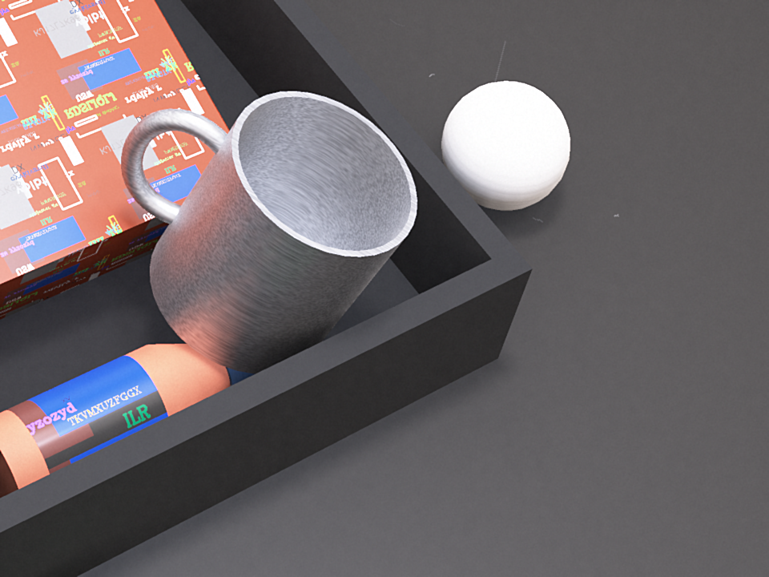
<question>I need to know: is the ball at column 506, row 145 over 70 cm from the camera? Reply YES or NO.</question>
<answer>YES</answer>
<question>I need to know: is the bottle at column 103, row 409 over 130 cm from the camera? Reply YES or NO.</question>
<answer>NO</answer>
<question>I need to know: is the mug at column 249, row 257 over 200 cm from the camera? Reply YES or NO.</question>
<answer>NO</answer>
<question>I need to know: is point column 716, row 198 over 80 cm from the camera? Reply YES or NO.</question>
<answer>YES</answer>
